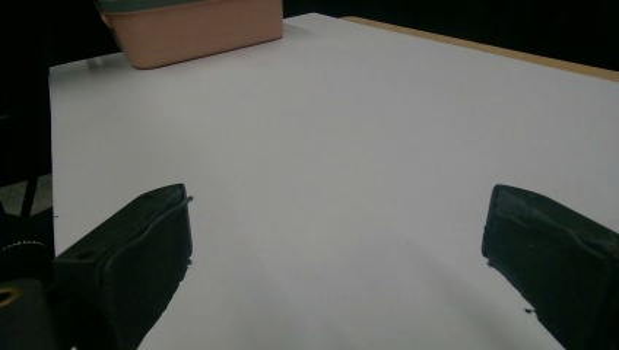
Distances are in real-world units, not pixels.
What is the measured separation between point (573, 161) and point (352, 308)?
21.9cm

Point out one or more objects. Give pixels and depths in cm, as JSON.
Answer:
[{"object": "basket", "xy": [197, 28], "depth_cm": 45.1}]

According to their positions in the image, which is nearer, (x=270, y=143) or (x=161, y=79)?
(x=270, y=143)

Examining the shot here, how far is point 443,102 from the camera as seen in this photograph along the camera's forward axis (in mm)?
336

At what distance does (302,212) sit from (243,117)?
0.500ft

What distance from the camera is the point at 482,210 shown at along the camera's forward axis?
212mm

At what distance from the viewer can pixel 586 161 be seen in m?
0.247

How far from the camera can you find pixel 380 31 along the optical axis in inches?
22.14

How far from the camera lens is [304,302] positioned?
0.166 m

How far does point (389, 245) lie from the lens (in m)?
0.193

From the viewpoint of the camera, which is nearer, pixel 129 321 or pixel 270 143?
pixel 129 321

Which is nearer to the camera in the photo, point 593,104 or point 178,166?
point 178,166

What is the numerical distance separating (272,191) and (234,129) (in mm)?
105

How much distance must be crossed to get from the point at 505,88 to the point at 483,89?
0.080 feet

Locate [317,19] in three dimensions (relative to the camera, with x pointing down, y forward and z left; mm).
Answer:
(-318, 648, -18)

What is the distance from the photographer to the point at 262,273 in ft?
0.592

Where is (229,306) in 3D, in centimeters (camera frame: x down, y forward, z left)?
(6.9, 16.5, 4.1)

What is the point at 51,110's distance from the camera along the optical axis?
35.5 centimetres
